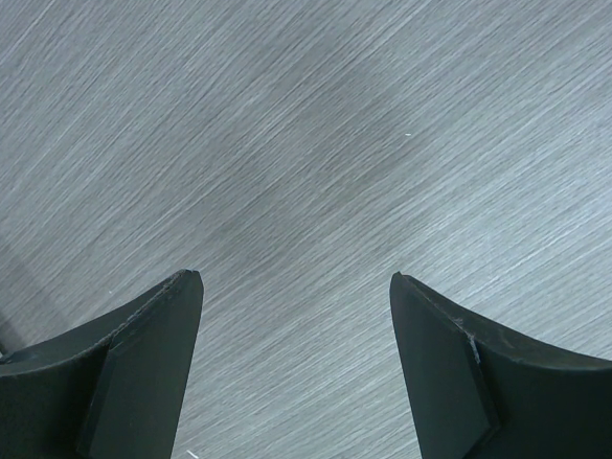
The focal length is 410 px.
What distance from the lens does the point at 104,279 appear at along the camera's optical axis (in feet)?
1.035

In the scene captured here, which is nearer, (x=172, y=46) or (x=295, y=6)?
(x=295, y=6)

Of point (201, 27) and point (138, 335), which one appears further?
point (201, 27)

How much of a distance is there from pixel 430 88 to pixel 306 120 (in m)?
0.078

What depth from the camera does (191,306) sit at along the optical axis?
137 mm

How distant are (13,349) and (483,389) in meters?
0.399

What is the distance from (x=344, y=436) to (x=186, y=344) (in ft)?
0.704

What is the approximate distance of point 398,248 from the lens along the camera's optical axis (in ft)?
0.871

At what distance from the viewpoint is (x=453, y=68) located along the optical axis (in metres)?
0.239

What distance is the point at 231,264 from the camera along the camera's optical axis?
0.955 ft

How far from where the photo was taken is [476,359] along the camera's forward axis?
7.9 cm

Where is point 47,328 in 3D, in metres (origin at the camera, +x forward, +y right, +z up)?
(0.335, -0.214, -0.082)

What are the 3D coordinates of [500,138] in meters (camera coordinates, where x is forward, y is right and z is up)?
(0.241, 0.115, 0.054)

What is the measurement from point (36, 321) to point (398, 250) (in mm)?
298

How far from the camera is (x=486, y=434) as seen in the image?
7.3 cm

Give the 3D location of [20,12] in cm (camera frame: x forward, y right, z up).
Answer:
(28.8, -20.3, 15.5)

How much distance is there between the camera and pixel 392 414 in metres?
0.287

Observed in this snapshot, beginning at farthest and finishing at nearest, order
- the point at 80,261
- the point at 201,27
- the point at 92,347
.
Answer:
the point at 80,261
the point at 201,27
the point at 92,347

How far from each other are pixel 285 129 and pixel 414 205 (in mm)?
96

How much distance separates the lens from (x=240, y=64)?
0.264 meters

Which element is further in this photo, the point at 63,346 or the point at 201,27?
the point at 201,27

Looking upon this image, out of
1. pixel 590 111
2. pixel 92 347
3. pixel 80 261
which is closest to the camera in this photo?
pixel 92 347

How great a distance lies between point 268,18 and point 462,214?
172 mm
